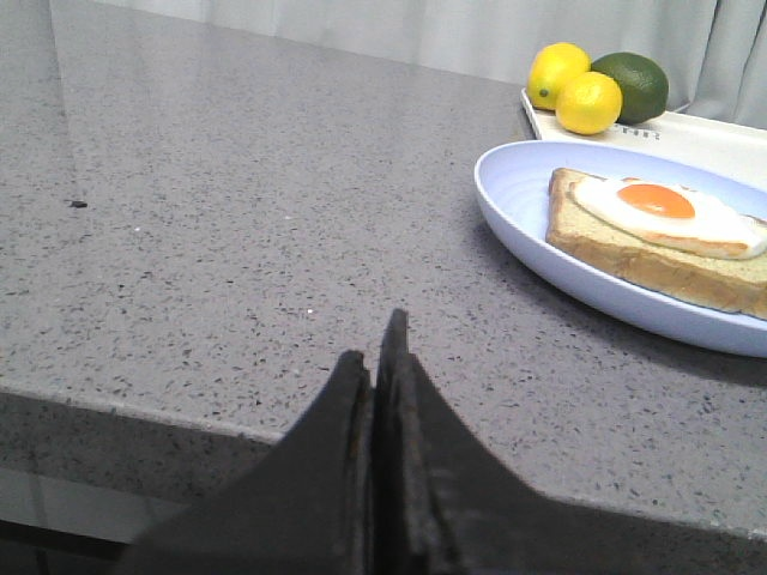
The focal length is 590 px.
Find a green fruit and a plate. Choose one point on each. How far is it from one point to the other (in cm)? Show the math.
Green fruit: pixel (642, 83), depth ~ 59.5 cm
Plate: pixel (512, 173), depth ~ 38.4 cm
Offset across the image ~ 21.4 cm
Depth offset = 59.5 - 38.4 = 21.1 cm
Total distance = sqrt(offset across the image**2 + depth offset**2) = sqrt(21.4**2 + 21.1**2) = 30.1 cm
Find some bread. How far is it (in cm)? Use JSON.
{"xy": [710, 282], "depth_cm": 28.7}
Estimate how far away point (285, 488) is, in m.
0.069
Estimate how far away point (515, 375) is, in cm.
23.0
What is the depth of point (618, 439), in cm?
20.8
